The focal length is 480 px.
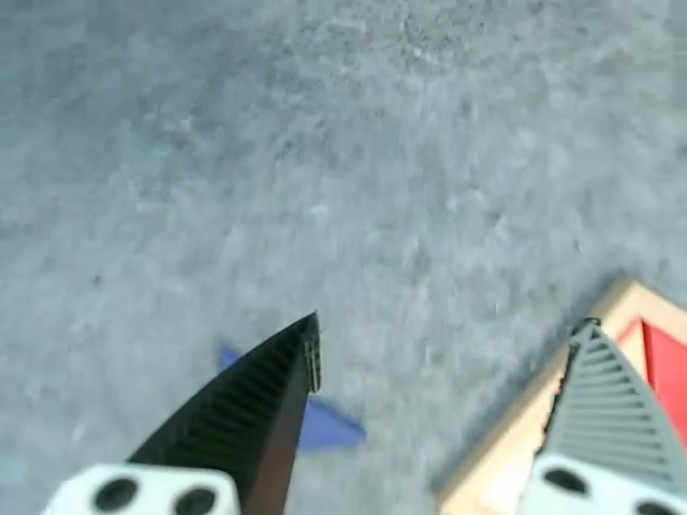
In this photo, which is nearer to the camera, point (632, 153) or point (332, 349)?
point (632, 153)

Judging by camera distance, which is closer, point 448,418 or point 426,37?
point 426,37

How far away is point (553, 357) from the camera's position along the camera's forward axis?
0.18 metres

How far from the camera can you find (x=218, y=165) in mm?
159

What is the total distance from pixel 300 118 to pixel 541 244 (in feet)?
0.30

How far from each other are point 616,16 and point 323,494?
8.05 inches

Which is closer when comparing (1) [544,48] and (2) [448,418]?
(1) [544,48]

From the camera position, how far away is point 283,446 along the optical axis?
0.10 meters

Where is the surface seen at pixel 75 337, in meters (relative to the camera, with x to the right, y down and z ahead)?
(-0.101, 0.030, 0.183)

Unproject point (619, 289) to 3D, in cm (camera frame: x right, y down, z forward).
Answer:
(9.7, 1.1, 17.1)

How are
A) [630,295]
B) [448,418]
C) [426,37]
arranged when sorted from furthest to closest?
[448,418], [630,295], [426,37]

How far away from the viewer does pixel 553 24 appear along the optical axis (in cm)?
14.5

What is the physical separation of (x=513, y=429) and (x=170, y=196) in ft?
0.50

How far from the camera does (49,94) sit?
0.500 feet

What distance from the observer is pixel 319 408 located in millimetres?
192

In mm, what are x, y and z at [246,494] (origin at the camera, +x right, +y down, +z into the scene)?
(-15, 37, 77)

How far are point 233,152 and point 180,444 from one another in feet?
0.33

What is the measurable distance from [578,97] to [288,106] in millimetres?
90

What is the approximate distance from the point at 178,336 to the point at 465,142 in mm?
123

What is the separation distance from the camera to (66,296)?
0.18 meters

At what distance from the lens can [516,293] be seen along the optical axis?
17.5 cm

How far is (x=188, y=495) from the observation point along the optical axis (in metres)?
0.07

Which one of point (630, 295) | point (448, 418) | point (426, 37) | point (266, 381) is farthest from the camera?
point (448, 418)
